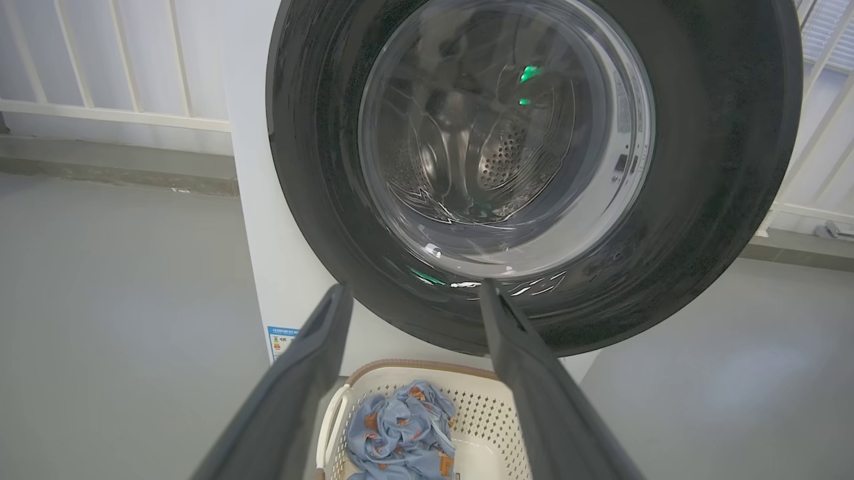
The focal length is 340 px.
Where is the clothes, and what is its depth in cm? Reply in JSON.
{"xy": [400, 433], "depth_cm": 41.5}
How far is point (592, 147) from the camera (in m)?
0.400
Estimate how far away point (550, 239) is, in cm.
44.3
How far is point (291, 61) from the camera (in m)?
0.308
